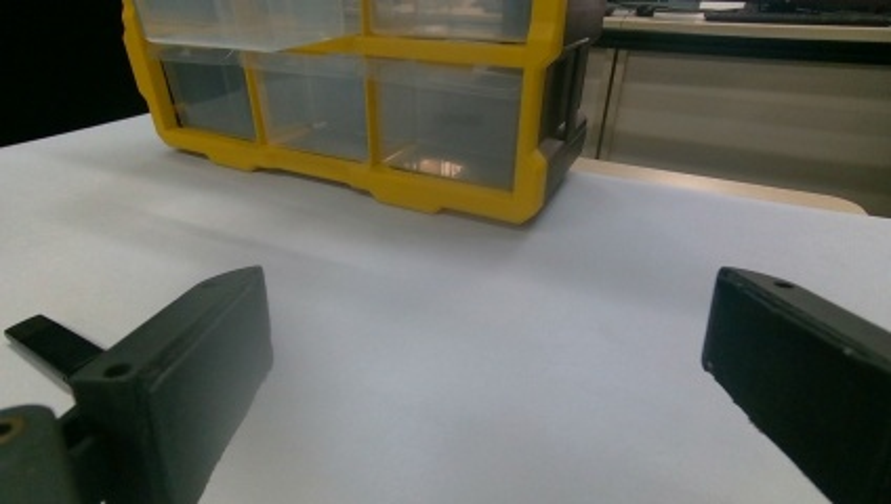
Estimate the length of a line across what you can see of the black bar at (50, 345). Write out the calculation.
Actual size ≈ 1.6 cm
Edge pixels: (41, 357), (65, 328)
Size in the image = sqrt((65 - 41)^2 + (357 - 328)^2) = 38 px
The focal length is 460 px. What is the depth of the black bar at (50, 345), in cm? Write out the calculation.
Depth = focal length * actual size / size in the image = 460 * 1.6 / 38 = 19.4 cm
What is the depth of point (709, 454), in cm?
16.9
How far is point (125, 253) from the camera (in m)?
0.291
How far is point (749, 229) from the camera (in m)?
0.320
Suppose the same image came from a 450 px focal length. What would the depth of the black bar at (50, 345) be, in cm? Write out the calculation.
Depth = focal length * actual size / size in the image = 450 * 1.6 / 38 = 18.9 cm
